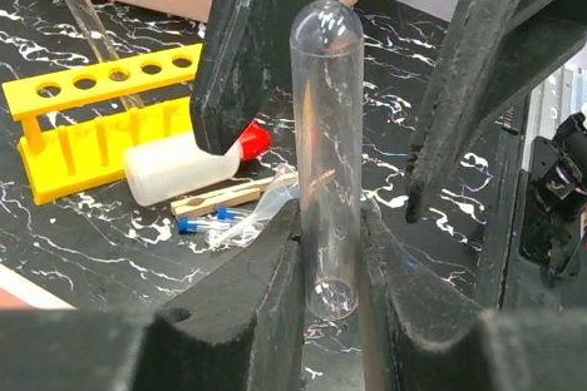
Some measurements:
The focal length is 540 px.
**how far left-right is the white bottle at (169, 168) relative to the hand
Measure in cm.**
left by 15.9

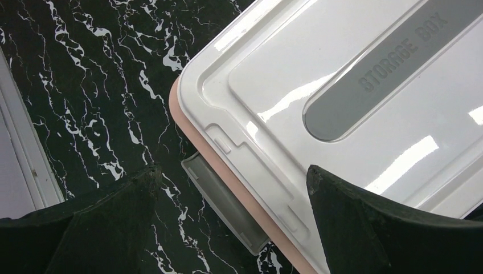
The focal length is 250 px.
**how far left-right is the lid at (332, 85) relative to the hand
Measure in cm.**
right by 7.4

